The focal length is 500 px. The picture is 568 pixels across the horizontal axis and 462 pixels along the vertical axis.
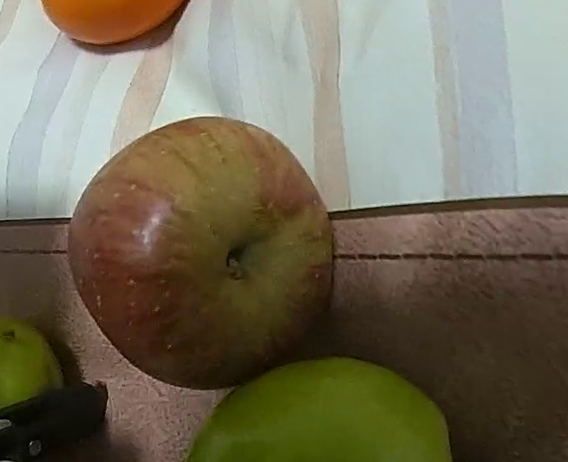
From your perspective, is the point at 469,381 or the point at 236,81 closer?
the point at 469,381

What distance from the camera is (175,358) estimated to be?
93mm

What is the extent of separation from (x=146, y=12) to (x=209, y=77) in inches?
1.80

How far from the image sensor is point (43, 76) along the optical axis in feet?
0.645

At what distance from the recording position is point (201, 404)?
0.418 feet

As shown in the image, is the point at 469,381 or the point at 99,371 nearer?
the point at 469,381

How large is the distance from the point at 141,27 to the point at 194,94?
1.95 inches

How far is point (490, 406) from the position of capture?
9.5cm

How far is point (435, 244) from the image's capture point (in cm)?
10.6

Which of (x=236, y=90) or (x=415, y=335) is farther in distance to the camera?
(x=236, y=90)

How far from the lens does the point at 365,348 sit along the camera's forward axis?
11.0 centimetres

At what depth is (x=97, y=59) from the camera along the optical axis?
7.43 inches

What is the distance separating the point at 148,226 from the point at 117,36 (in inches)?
5.07

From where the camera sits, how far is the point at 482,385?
96 mm

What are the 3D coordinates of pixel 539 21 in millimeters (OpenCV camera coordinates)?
(55, -51, 98)

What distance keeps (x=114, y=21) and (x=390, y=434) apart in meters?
0.173

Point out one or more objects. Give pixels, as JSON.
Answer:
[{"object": "red apple", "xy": [201, 251]}]

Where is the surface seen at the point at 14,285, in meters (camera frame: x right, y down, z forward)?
(-0.102, 0.015, 0.171)
